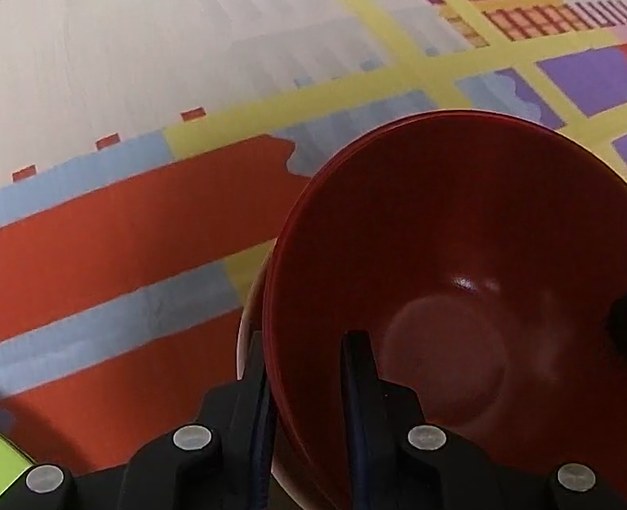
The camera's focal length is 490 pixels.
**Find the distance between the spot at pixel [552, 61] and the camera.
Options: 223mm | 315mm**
315mm

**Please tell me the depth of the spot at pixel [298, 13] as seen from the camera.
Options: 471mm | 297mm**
297mm

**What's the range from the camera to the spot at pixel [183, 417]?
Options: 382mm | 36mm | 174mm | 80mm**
174mm

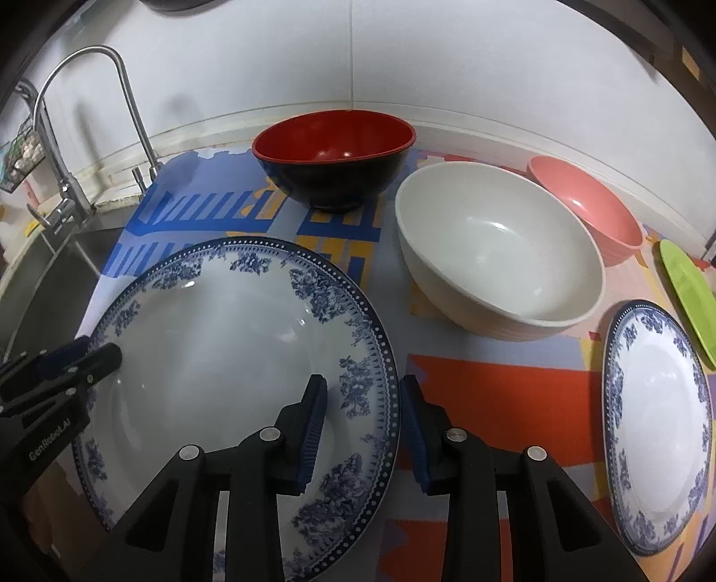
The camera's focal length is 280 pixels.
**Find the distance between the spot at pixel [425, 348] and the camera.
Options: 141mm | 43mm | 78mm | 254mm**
141mm

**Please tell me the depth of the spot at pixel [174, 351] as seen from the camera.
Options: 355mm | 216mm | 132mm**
132mm

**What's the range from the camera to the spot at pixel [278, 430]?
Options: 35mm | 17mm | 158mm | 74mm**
74mm

